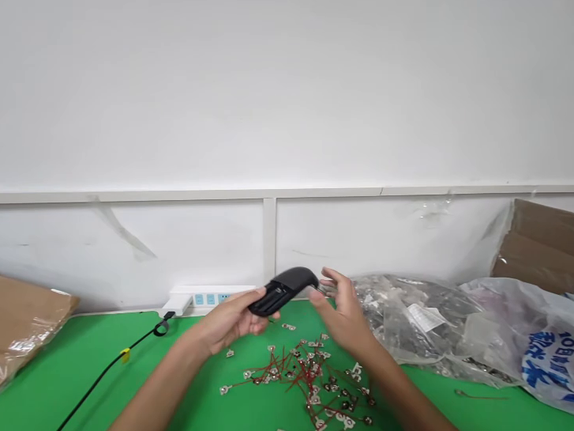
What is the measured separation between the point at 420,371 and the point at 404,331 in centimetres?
7.7

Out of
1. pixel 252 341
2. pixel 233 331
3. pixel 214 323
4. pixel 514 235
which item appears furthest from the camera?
pixel 514 235

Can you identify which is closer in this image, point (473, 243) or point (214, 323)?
point (214, 323)

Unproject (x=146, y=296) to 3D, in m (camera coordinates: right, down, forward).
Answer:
(-0.318, 0.243, 0.550)

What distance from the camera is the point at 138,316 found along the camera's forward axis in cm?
49.9

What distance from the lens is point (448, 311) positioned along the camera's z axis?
48.1cm

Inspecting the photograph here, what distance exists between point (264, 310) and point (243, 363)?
0.504 feet

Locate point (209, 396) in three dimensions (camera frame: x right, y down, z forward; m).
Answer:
(-0.112, 0.346, 0.341)

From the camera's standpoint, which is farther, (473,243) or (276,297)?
(473,243)

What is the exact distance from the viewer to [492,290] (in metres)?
0.552

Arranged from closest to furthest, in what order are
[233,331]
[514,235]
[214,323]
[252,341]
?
[214,323] → [233,331] → [252,341] → [514,235]

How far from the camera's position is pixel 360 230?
1.866ft

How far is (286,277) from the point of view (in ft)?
1.323

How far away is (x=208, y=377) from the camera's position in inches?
14.54

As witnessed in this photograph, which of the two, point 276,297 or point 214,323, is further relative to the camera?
point 276,297

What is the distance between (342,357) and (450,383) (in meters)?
0.165

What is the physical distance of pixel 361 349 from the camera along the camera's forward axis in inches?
12.59

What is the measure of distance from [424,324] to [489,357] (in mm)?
117

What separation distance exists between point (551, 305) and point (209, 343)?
560 millimetres

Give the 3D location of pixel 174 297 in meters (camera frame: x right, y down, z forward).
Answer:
(-0.233, 0.224, 0.505)

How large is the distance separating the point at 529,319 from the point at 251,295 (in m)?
0.538

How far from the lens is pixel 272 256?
54.0cm

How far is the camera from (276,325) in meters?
0.481
